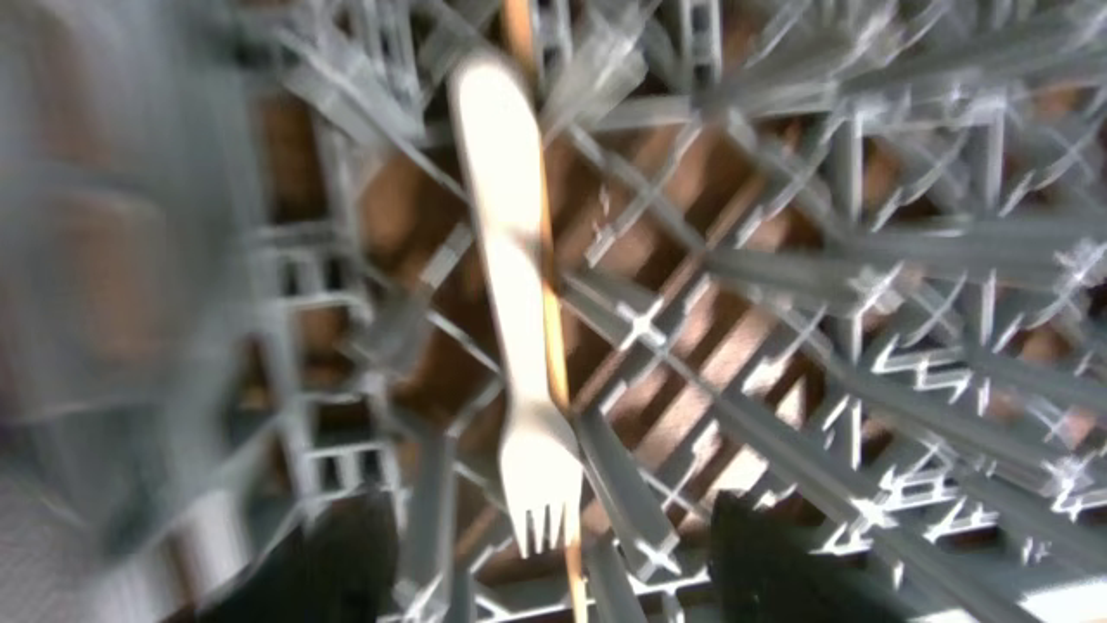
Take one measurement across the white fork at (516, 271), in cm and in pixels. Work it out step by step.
True size ≈ 15.7 cm
Opposite edges: (486, 53), (554, 546)
Apparent size = √((554 − 486)² + (546 − 53)²) = 498 px
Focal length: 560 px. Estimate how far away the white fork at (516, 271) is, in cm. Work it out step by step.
Depth = focal length × true size ÷ apparent size = 560 × 15.7 ÷ 498 = 17.7 cm
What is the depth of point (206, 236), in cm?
14.2
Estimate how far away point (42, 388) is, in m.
0.09
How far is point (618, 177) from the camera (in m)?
0.19
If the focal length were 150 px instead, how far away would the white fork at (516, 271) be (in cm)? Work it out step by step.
Depth = focal length × true size ÷ apparent size = 150 × 15.7 ÷ 498 = 4.7 cm
